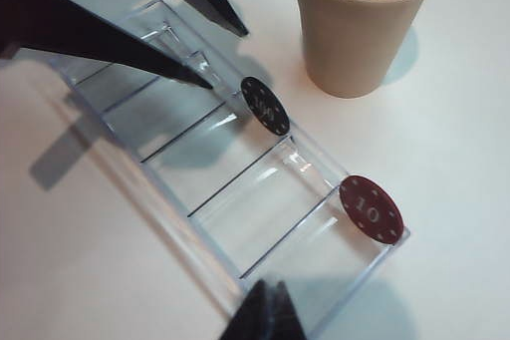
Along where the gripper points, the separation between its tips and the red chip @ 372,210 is 9.9 centimetres.
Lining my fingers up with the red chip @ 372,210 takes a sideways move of 3.6 centimetres to the right.
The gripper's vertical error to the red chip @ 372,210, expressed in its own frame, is 7.7 centimetres down.
